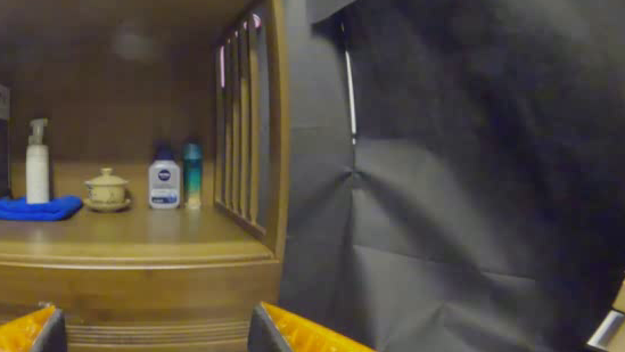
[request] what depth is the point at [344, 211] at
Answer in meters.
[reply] About 1.115 m.
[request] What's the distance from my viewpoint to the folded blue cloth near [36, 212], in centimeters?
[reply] Maybe 45.8 cm.
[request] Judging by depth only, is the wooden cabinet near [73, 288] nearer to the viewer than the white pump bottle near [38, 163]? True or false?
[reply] true
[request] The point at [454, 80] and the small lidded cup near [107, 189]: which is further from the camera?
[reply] The point at [454, 80] lies farther out.
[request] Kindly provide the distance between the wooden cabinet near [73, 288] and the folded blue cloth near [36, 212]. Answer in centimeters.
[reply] About 24.6 cm, straight-line.
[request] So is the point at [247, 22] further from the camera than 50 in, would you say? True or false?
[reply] false
